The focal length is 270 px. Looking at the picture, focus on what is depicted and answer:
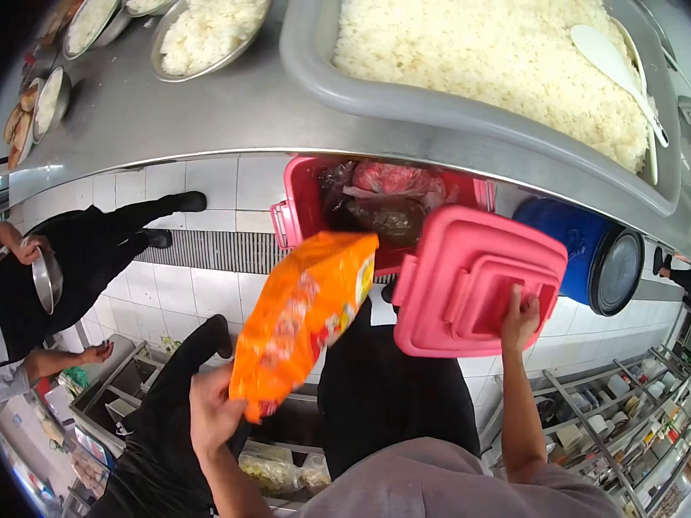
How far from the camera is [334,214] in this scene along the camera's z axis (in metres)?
0.830

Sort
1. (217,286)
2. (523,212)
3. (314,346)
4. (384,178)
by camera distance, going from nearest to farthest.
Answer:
(314,346) < (384,178) < (523,212) < (217,286)

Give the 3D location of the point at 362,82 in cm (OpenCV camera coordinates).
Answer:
(0.8, -10.5, 13.2)

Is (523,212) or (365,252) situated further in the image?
(523,212)

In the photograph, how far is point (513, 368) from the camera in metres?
0.389

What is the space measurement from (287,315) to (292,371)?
66mm

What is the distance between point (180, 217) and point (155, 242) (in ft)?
0.880

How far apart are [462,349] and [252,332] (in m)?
0.417

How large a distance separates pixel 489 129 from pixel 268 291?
0.303 metres

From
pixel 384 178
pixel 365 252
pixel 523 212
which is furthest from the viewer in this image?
pixel 523 212

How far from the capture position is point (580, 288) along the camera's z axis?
0.617 meters

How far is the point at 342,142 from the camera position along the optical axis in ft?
0.870

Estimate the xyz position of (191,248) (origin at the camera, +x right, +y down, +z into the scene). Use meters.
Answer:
(-0.824, -0.066, 1.249)

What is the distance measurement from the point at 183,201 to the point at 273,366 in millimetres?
1177

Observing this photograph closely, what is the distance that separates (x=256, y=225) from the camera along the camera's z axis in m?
1.181

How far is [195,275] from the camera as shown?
129.2cm

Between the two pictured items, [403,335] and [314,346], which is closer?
[314,346]

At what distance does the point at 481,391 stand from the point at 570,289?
3.520ft

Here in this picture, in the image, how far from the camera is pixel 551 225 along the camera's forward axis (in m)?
0.787

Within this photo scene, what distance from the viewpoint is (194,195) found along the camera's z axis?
113.3 cm

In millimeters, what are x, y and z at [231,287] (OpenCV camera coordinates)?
(-590, 142, 1271)

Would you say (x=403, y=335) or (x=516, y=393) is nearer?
(x=516, y=393)

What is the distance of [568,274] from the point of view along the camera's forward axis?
67.1 centimetres
